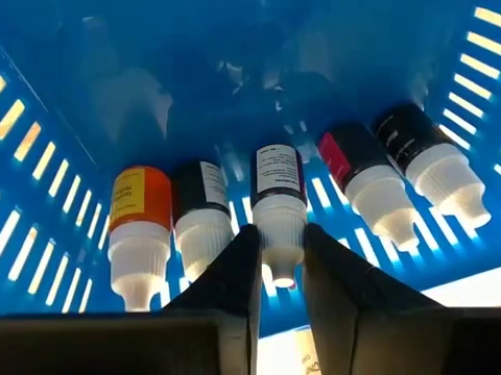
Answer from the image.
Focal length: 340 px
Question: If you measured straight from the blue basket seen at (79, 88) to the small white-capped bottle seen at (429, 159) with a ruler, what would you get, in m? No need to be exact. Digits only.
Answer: 0.10

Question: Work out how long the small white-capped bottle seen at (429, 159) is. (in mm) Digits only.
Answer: 48

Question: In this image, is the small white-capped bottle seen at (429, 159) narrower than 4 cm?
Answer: yes

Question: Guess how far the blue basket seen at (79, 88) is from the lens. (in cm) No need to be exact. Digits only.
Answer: 9

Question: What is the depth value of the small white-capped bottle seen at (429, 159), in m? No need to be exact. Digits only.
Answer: 0.10

